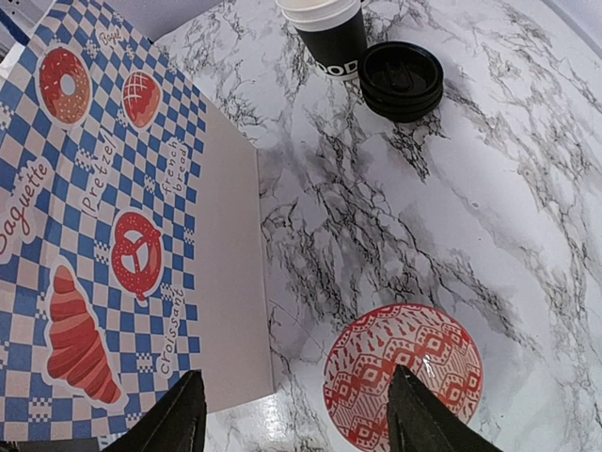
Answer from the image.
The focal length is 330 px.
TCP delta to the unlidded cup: 3.7 cm right, then 14.2 cm up, then 27.9 cm forward.
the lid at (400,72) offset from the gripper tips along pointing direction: 28.9 cm.
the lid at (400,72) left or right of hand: Right.
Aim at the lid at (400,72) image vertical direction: Up.
